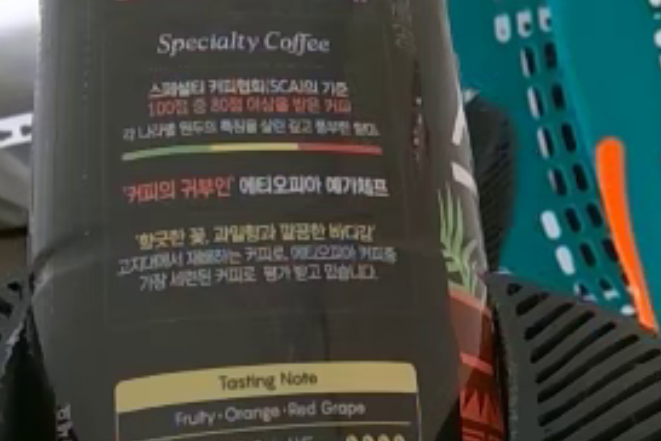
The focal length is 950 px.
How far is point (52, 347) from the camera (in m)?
0.100
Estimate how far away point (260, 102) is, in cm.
10.4
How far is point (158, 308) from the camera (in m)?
0.097
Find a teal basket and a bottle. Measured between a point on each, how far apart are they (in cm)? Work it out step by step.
Teal basket: pixel (613, 86), depth ≈ 53.2 cm
Bottle: pixel (262, 330), depth ≈ 9.7 cm
Difference in the image plane ≈ 20.2 cm
Depth difference = 53.2 - 9.7 = 43.5 cm
Total distance = √(difference in the image plane² + depth difference²) = √(20.2² + 43.5²) = 48.0 cm
